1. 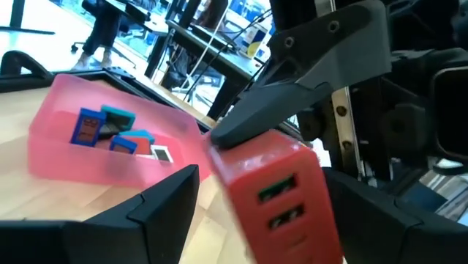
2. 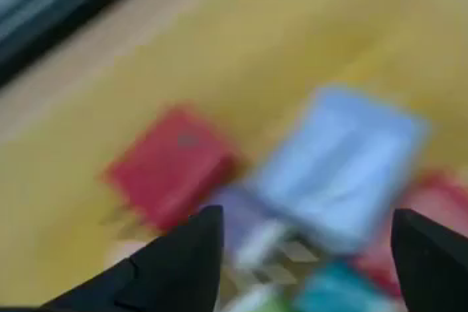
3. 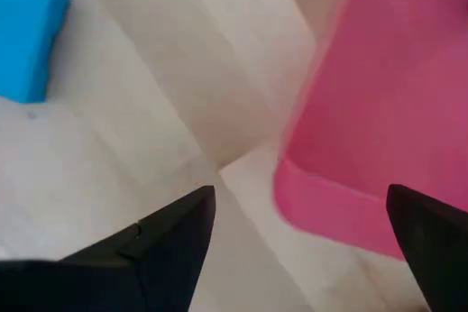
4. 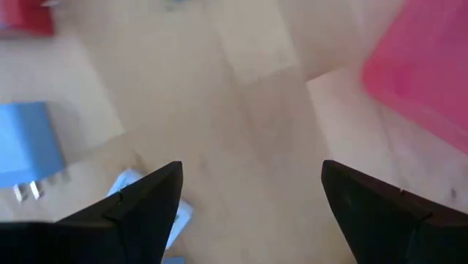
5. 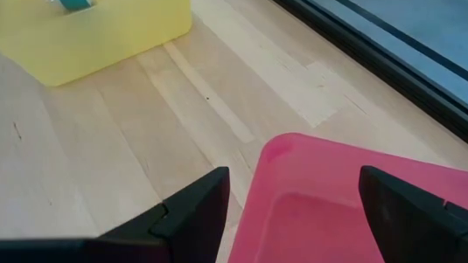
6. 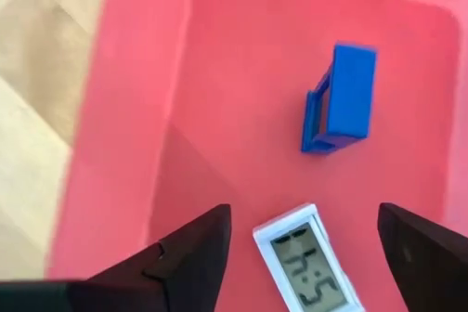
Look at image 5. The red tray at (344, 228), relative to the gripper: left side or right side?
That's right.

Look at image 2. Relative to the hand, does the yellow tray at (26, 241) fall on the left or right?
From what I can see, left.

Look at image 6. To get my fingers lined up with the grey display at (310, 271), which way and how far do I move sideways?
0.4 cm to the right, roughly.

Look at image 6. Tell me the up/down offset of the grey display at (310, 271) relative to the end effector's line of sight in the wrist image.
Go 4.7 cm down.

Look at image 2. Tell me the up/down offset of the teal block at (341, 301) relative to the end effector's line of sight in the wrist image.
I'd say 6.0 cm down.

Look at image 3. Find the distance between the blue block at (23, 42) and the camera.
It's about 14.8 cm away.

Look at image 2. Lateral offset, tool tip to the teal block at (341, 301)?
Probably 2.0 cm to the right.

